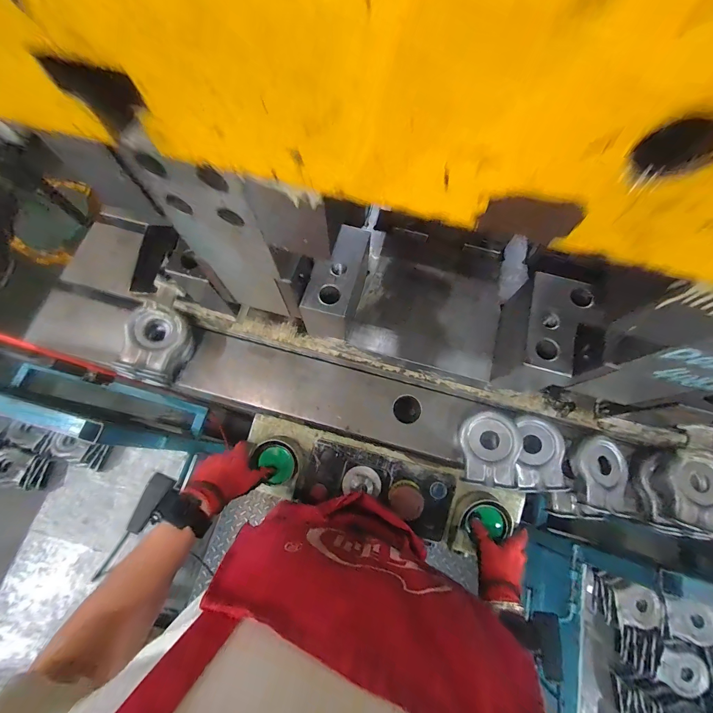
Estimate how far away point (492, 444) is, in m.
0.553
